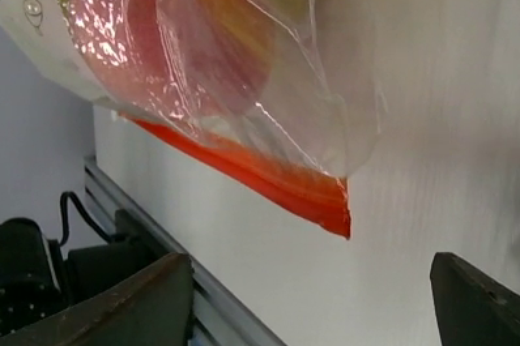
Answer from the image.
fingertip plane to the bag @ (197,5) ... 6.6 centimetres
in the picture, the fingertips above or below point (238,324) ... above
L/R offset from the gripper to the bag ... left by 3.5 centimetres
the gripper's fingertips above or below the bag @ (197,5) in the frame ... below
